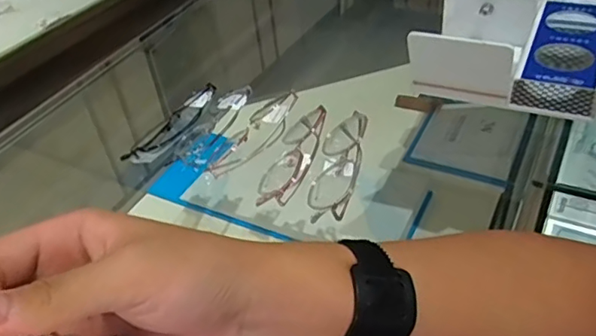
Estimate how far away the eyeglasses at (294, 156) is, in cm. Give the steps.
Edges: (321, 105), (268, 201)
Physical size ≈ 10.7 cm
Apparent size = sqrt((321 - 268)^2 + (201 - 105)^2) = 110 px
Focal length ≈ 540 px
Depth = focal length * physical size / apparent size = 540 * 10.7 / 110 = 52.5 cm
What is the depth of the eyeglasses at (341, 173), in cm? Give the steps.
Edges: (354, 111), (323, 214)
Physical size ≈ 10.3 cm
Apparent size = sqrt((354 - 323)^2 + (214 - 111)^2) = 108 px
Depth = focal length * physical size / apparent size = 540 * 10.3 / 108 = 51.5 cm
